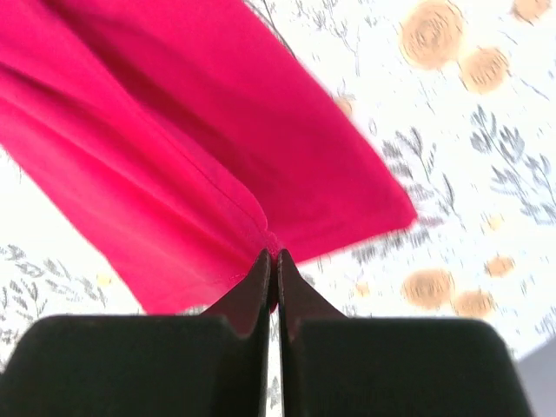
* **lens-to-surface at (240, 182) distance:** 238 mm
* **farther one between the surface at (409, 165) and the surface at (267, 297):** the surface at (409, 165)
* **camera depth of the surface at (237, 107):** 221 mm
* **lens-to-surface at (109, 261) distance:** 278 mm
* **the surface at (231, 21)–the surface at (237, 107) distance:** 50 mm
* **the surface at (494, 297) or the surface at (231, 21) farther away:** the surface at (494, 297)
